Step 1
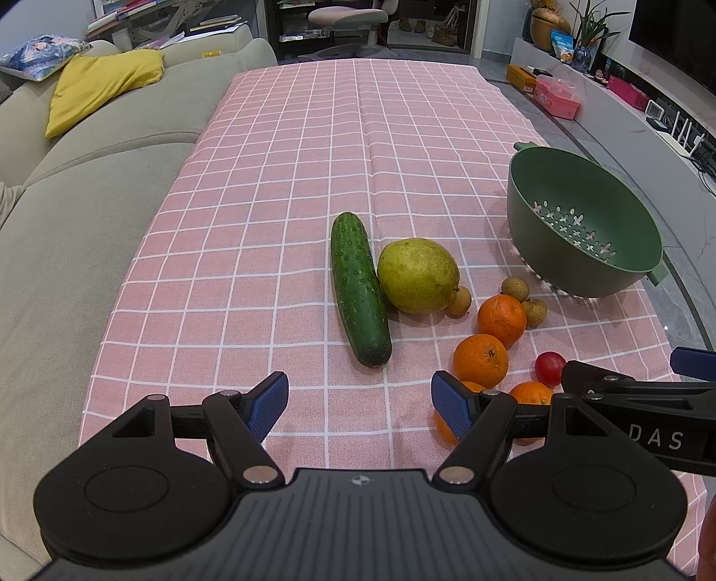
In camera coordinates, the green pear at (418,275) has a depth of 24.6 centimetres.
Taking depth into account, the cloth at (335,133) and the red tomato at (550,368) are 44.0 centimetres apart.
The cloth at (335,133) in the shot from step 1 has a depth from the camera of 47.7 centimetres.
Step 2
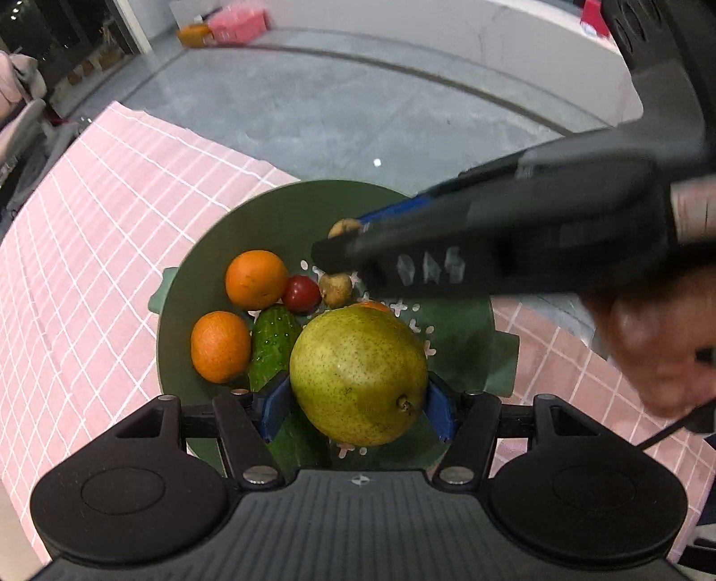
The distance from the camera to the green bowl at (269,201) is 19.9 centimetres.
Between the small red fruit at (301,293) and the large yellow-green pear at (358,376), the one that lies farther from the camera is the small red fruit.
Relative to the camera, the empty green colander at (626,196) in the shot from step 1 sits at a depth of 30.0 centimetres.
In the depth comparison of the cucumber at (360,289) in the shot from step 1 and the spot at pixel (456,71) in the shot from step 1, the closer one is the cucumber at (360,289) in the shot from step 1.
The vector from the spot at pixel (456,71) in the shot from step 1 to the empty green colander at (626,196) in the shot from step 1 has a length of 63.4 centimetres.
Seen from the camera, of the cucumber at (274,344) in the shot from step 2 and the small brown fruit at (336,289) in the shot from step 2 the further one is the small brown fruit.
